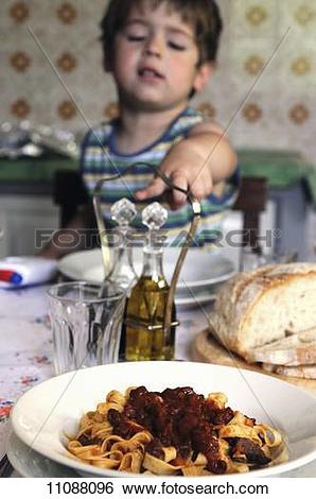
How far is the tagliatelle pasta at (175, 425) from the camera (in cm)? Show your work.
Opposite edges: (64, 439), (283, 439)
Real size ≈ 14.2 cm
Size in the image = 283 - 64 = 219 px
Focal length ≈ 800 px
Distance = focal length * real size / size in the image = 800 * 14.2 / 219 = 51.9 cm
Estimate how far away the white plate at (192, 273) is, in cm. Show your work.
Opposite edges: (58, 263), (235, 269)
Real size ≈ 24.2 cm
Size in the image = sqrt((235 - 58)^2 + (269 - 263)^2) = 177 px
Distance = focal length * real size / size in the image = 800 * 24.2 / 177 = 109.4 cm
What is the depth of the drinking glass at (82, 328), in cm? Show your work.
Opposite edges: (78, 281), (78, 369)
Real size ≈ 7.9 cm
Size in the image = 369 - 281 = 88 px
Distance = focal length * real size / size in the image = 800 * 7.9 / 88 = 71.8 cm
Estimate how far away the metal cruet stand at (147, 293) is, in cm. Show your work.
Opposite edges: (138, 162), (171, 358)
Real size ≈ 18.6 cm
Size in the image = sqrt((171 - 138)^2 + (358 - 162)^2) = 199 px
Distance = focal length * real size / size in the image = 800 * 18.6 / 199 = 74.8 cm
